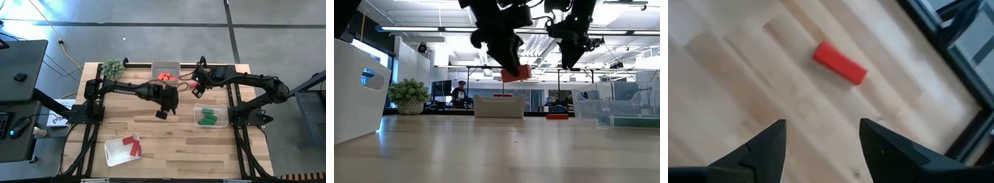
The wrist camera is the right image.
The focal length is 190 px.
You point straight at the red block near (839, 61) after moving 3.5cm to the right and 0.3cm up.
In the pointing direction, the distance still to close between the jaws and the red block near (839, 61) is 17.3cm.
